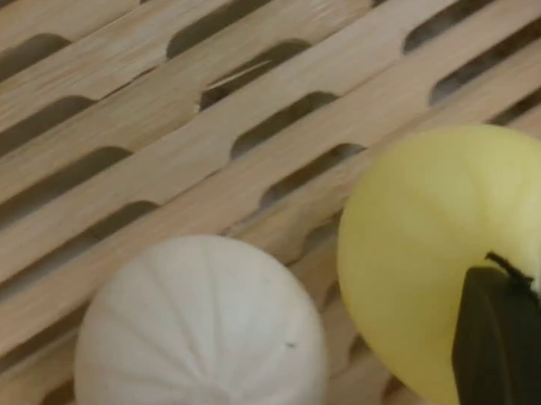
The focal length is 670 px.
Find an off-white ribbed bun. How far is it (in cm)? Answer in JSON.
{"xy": [200, 321], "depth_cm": 12.4}
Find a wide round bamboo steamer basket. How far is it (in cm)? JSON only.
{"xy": [141, 98], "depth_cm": 15.8}
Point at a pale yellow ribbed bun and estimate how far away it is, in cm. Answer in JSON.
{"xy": [440, 232], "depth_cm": 12.3}
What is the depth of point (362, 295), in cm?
13.4
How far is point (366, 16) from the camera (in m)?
0.164
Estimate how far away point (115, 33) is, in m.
0.158
